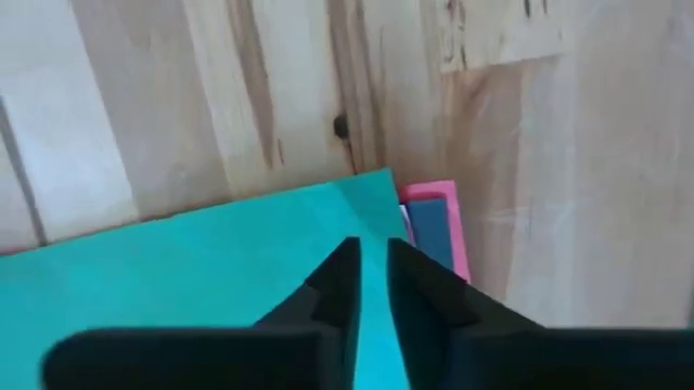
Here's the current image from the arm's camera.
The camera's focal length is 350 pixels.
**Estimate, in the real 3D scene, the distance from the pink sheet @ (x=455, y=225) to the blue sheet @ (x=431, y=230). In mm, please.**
10 mm

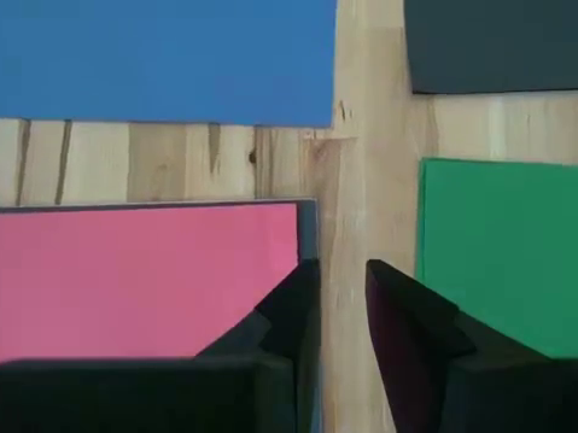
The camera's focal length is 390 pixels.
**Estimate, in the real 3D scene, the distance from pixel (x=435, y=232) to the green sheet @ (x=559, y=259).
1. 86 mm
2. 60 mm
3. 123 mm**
1

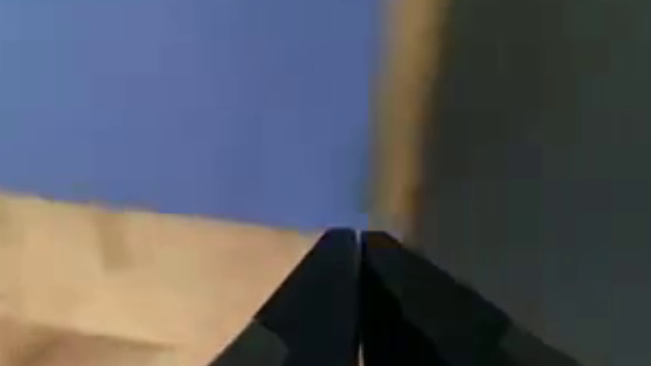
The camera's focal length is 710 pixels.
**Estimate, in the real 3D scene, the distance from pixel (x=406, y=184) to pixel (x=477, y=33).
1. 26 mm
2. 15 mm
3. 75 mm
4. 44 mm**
1

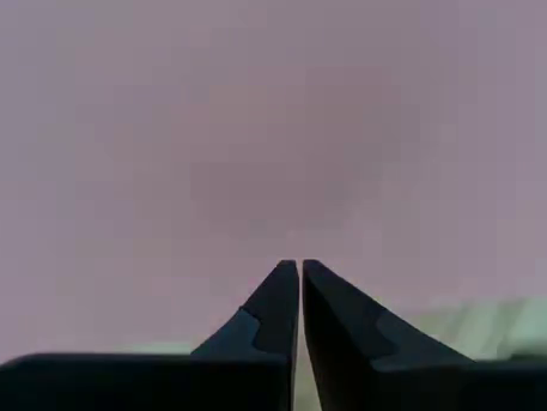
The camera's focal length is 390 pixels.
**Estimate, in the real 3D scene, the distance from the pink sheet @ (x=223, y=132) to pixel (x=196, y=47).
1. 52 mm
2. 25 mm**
2

